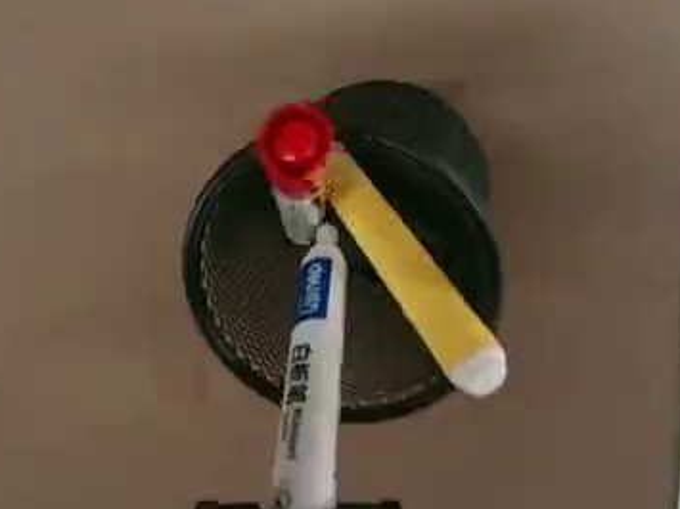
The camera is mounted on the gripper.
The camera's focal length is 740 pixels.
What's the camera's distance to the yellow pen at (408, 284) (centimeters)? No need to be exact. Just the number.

20

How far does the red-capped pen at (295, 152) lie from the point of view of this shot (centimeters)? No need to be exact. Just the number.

18

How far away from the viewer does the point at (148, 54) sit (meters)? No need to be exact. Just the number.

0.29

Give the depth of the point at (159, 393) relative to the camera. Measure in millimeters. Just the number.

346

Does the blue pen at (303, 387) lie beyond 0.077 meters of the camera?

Yep.

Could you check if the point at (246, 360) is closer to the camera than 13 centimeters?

Nope.

